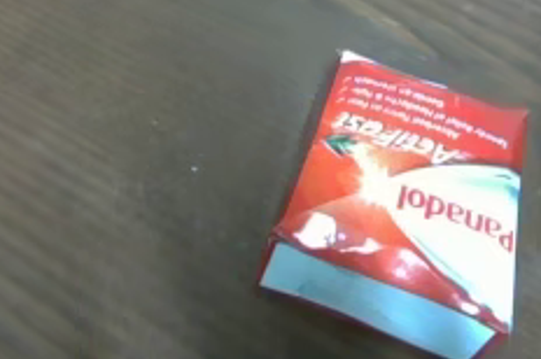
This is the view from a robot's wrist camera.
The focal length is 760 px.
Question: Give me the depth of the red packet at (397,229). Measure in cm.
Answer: 22.1

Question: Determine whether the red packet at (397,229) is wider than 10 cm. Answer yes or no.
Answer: no

